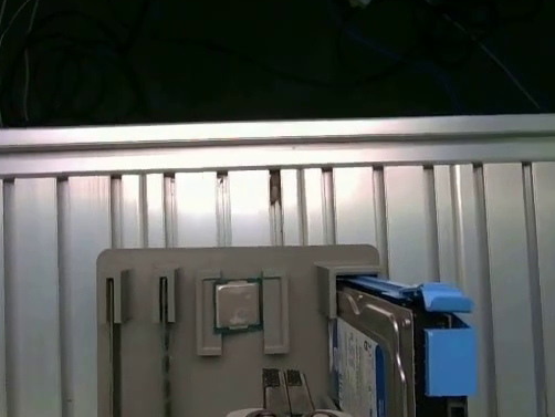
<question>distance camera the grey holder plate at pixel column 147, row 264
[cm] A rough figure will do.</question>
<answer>roughly 31 cm</answer>
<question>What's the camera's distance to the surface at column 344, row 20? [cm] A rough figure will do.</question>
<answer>roughly 119 cm</answer>
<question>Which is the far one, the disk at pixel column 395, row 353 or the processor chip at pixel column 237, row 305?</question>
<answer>the processor chip</answer>
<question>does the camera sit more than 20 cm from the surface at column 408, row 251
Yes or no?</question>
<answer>yes</answer>
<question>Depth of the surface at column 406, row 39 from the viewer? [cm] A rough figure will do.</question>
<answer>roughly 120 cm</answer>
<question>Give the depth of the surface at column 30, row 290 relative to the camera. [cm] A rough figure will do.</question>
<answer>roughly 31 cm</answer>
